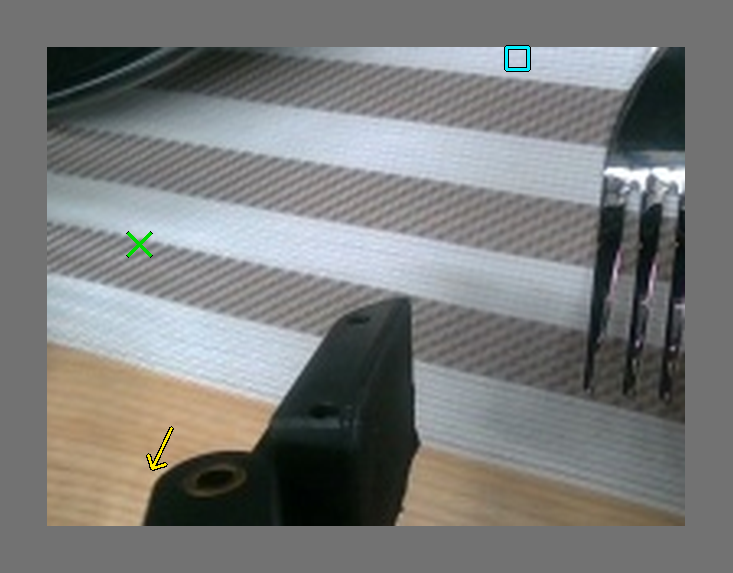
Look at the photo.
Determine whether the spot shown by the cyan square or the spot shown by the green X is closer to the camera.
The nearer one is the spot shown by the cyan square.
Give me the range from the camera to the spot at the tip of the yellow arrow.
Around 15 cm.
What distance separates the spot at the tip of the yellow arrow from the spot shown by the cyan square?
I get 11 cm.
